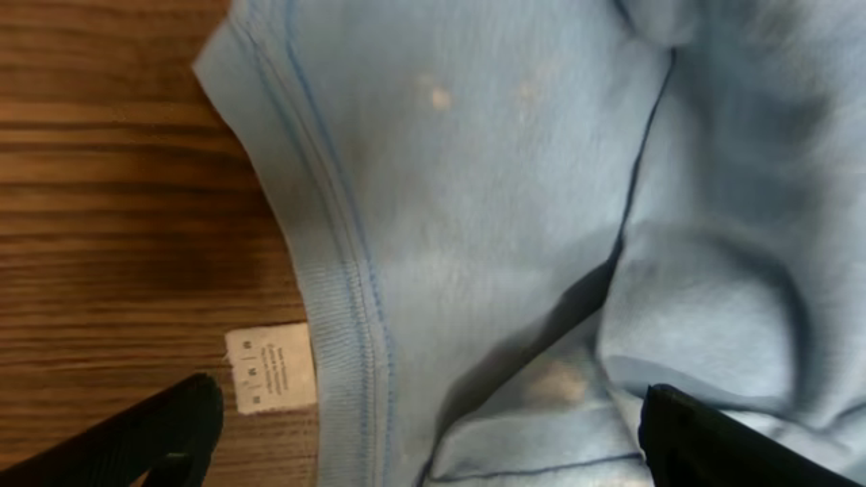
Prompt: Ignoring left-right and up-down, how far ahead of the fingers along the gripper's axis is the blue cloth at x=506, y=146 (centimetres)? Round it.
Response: About 5 centimetres.

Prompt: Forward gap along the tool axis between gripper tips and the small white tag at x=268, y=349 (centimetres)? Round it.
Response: The small white tag at x=268, y=349: 3 centimetres.

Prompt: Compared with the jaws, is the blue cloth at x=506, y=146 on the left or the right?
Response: I'd say right.

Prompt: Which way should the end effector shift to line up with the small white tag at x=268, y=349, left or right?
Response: For the small white tag at x=268, y=349, it's left.

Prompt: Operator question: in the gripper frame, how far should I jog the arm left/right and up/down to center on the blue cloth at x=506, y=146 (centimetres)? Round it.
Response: You'd move 2 centimetres right and 4 centimetres up.

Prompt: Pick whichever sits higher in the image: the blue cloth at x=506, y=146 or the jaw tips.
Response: The blue cloth at x=506, y=146 is higher in the image.

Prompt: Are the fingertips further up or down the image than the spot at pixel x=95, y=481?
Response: In the image, the fingertips appear further up.

